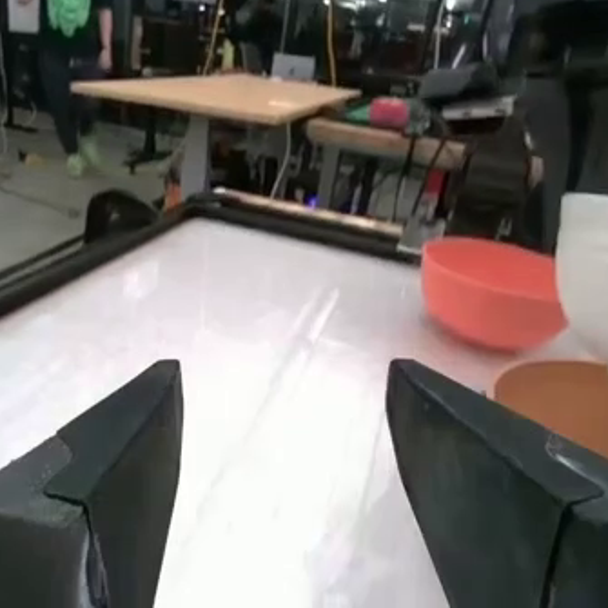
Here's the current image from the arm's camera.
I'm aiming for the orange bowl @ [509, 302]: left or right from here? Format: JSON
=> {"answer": "right"}
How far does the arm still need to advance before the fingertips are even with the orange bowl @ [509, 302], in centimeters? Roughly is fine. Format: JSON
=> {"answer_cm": 35}
